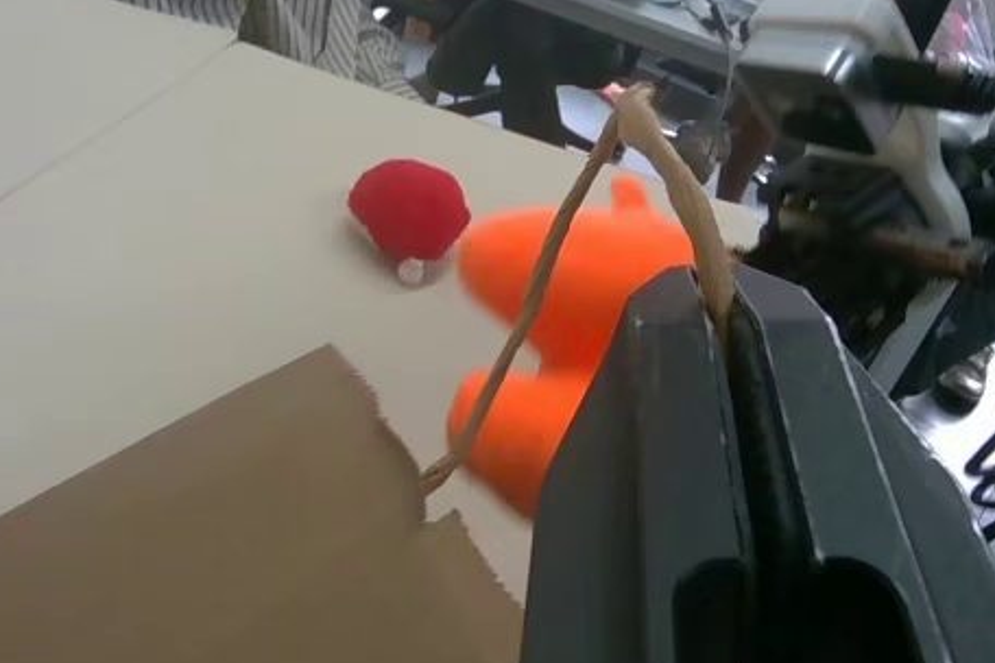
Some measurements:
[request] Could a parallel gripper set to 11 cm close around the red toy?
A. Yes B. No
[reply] A
